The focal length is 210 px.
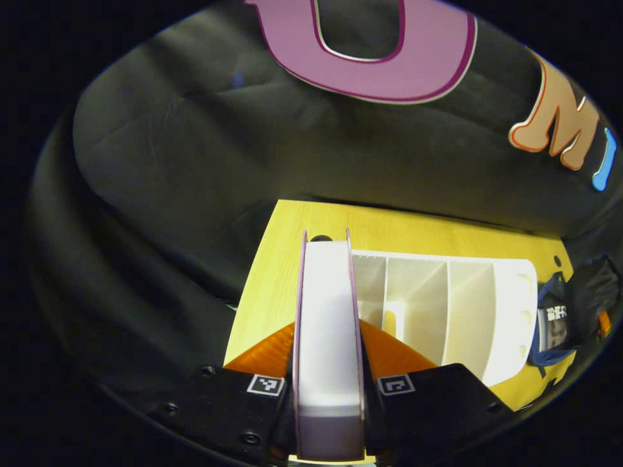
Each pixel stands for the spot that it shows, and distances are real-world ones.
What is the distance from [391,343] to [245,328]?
32.9cm

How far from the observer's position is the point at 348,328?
107mm

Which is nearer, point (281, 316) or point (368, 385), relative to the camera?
point (368, 385)

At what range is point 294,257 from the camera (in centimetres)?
42.4

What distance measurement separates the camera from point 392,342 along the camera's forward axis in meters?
0.098

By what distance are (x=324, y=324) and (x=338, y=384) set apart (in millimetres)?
42

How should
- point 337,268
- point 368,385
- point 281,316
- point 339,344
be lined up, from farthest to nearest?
point 281,316 → point 337,268 → point 339,344 → point 368,385

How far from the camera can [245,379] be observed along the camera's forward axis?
6.3cm

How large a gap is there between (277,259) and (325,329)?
1.065 ft

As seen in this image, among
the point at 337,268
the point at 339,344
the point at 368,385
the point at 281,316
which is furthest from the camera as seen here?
the point at 281,316

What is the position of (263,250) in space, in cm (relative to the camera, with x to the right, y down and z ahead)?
(-10.3, 4.1, 43.6)

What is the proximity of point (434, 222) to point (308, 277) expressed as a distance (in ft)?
1.495

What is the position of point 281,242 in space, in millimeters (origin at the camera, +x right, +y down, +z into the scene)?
(-65, 23, 444)

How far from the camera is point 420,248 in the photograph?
1.406 ft

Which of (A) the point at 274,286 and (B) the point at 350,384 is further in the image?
(A) the point at 274,286

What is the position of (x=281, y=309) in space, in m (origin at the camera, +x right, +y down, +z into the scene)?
(-0.059, 0.160, 0.362)

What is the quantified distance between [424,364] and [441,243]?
447 millimetres

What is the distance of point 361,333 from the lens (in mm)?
113

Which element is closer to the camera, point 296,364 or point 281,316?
point 296,364

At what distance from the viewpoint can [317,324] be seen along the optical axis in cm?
11.1

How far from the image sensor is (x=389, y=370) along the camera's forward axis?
0.236ft

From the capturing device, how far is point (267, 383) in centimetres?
6.3

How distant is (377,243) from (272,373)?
0.402 meters
